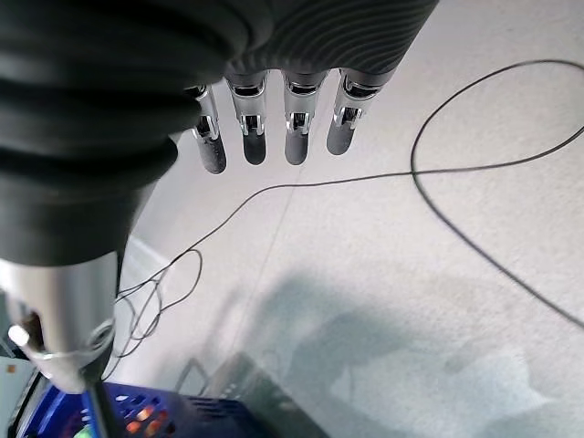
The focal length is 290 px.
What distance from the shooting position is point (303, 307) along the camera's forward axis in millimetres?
671

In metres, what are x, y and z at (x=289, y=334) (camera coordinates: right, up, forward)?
(0.032, -0.234, 0.667)

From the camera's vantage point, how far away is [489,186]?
535 millimetres

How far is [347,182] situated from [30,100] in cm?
72.1

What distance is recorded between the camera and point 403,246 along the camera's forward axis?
0.583 m

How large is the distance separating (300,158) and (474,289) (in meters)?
0.443

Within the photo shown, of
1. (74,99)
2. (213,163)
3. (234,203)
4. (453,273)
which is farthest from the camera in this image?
(234,203)

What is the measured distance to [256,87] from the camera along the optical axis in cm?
13.0

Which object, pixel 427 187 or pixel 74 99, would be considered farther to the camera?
pixel 427 187

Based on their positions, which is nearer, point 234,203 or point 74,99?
point 74,99

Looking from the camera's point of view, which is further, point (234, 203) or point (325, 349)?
point (234, 203)

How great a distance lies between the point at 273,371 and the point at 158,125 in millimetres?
687

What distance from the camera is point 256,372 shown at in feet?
2.253

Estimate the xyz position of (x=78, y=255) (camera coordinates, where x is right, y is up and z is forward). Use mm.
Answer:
(-44, -5, 66)

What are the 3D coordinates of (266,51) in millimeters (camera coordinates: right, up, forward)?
(-2, 47, 77)

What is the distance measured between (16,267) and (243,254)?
0.833 metres

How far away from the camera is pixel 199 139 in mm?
157

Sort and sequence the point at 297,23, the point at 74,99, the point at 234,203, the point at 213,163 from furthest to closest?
the point at 234,203 → the point at 213,163 → the point at 297,23 → the point at 74,99

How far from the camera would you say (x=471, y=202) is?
0.543 metres

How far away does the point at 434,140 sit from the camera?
0.630 meters

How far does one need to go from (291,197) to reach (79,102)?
797 millimetres

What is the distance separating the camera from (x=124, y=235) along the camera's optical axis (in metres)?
0.076
